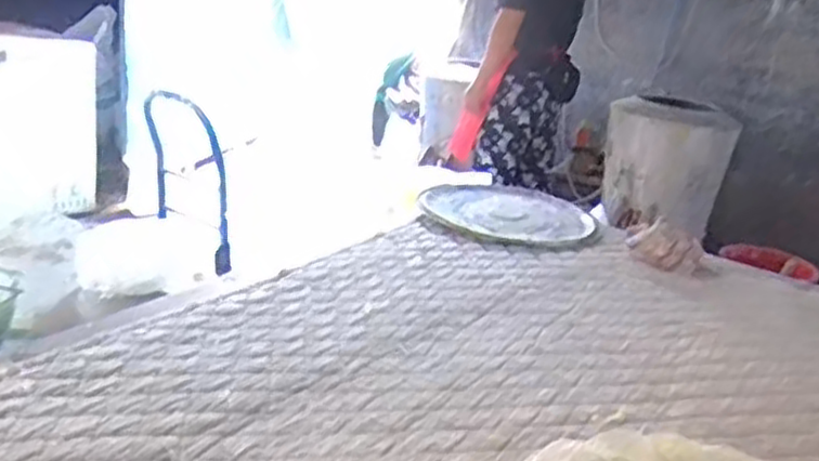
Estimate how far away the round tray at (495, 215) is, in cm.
163.9
